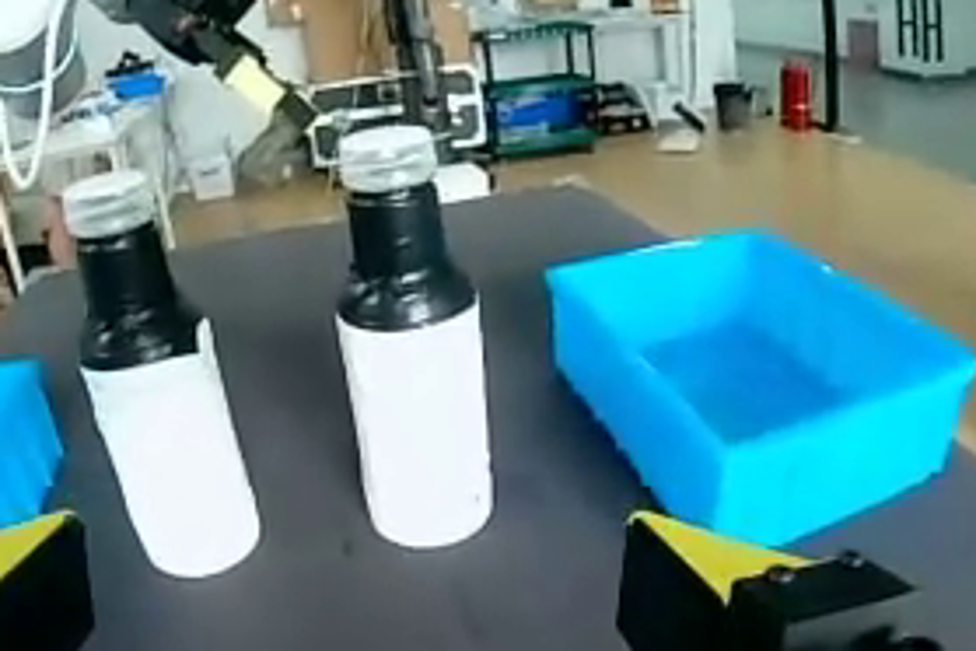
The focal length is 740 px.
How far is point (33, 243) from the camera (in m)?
2.583
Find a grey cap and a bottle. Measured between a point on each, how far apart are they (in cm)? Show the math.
Grey cap: at (383, 159), depth ≈ 29.2 cm
Bottle: at (152, 351), depth ≈ 30.0 cm
Gap across the image ≈ 12.5 cm
Depth gap = 30.0 − 29.2 = 0.8 cm
Distance = √(gap across the image² + depth gap²) = √(12.5² + 0.8²) = 12.5 cm
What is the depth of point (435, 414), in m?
0.320
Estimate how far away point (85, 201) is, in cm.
28.6
